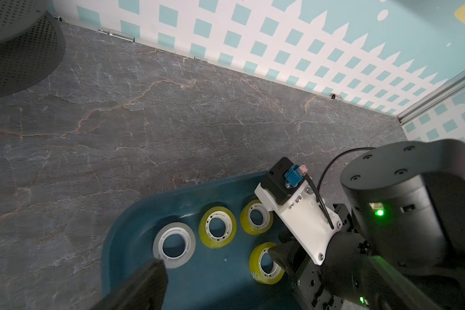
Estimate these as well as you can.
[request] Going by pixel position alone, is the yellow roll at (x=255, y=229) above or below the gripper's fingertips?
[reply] Above
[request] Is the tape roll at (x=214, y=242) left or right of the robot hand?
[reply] Left
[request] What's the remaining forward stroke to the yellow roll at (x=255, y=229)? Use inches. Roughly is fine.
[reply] 6 in
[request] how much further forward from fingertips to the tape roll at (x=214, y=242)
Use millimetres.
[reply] 126 mm
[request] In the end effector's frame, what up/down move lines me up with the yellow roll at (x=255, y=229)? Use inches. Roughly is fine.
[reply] 5 in down
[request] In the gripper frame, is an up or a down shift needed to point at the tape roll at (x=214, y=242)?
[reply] Down
